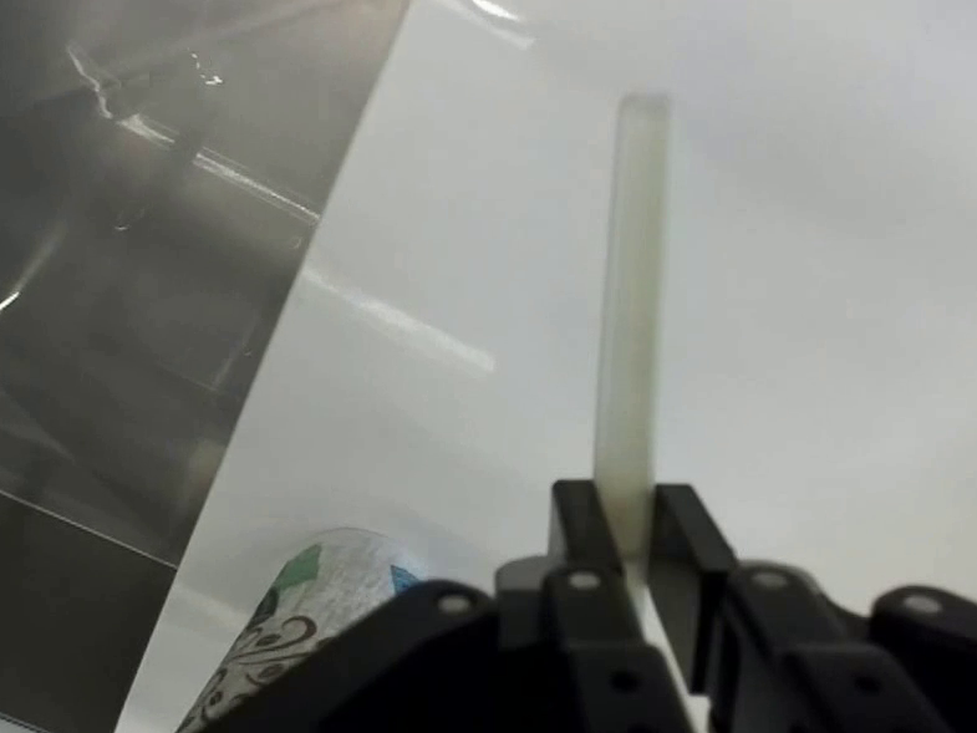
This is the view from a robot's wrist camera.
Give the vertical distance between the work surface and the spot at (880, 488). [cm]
0.0 centimeters.
